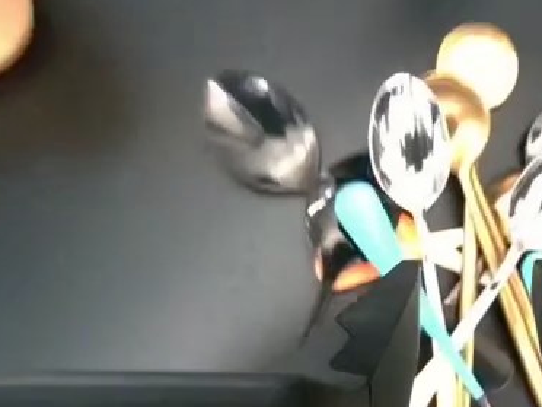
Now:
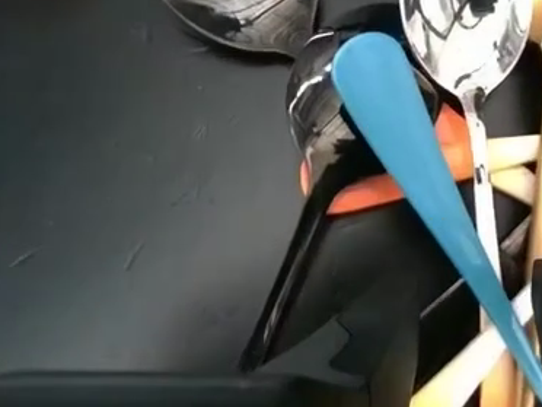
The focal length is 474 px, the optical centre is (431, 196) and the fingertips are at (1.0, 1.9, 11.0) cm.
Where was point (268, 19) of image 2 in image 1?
[291, 174]
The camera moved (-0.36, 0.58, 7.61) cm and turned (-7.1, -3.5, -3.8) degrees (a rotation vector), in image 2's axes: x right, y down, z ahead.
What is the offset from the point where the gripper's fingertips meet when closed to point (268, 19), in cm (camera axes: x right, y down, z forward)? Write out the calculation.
Same point in image 1: (291, 174)
Lens distortion: small
With the camera's turn undone = (291, 174) rotated by (7.1, 3.5, 3.8) degrees = (324, 107)
Shift in y = 107 - 19 = 88 px
Pixels from centre = 107 - 196 = -89 px
Depth = (focal length × move down - pixels from centre × move ahead) / shift = (474 × 0.58 - (-89) × 7.61) / 88 = (274.92 - (-677.29)) / 88 = 952.21 / 88 = 10.8 cm
Right of the camera = (x - centre x) × depth / focal length = (268 - 431) × 10.8 / 474 = -3.7 cm
Down from the camera = (y - centre y) × depth / focal length = (19 - 196) × 10.8 / 474 = -4.0 cm
From the fingertips = (right, down, depth) - fingertips = (-3.7, -4.0, 10.8) - (1.0, 1.9, 11.0) = (-4.7, -5.9, -0.2) cm
Would the fingertips close on that exact spot? no
